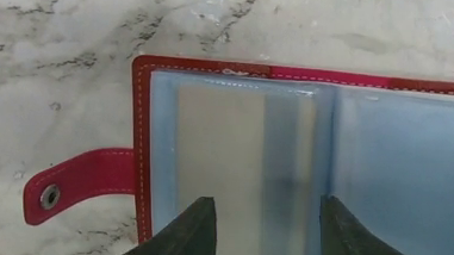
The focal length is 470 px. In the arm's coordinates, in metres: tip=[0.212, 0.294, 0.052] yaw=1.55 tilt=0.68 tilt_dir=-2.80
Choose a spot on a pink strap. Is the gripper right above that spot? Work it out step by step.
Pink strap: at (98, 173)
Where the gripper would land: (290, 181)
Offset right in the image ≈ -0.084 m
Offset up in the image ≈ -0.003 m
Image right, in the arm's axes = (cos(yaw), sin(yaw)) = (cos(1.55), sin(1.55)) = (0.021, 1.000)
Image up, in the arm's axes = (-sin(yaw), cos(yaw)) = (-1.000, 0.021)
Move = offset right * image right + offset up * image up = -0.084 * (0.021, 1.000) + (-0.003) * (-1.000, 0.021) = (0.001, -0.084) m
New position = tip + move = (0.212, 0.294) + (0.001, -0.084) = (0.213, 0.210) m
Distance to move = sqrt(0.001^2 + (-0.084)^2) = 0.084 m
Lined up (within 0.02 m)? 0.084 >= 0.02, so no
